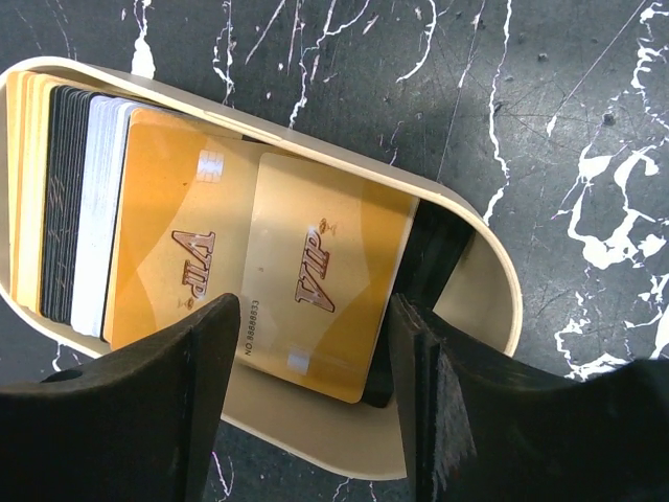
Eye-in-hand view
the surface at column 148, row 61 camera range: 16.4 centimeters
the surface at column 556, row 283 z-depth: 15.0 centimeters
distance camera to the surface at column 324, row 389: 16.0 centimeters
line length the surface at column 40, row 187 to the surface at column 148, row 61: 6.6 centimeters
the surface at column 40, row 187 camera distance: 13.7 centimeters
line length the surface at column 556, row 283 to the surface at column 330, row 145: 9.7 centimeters
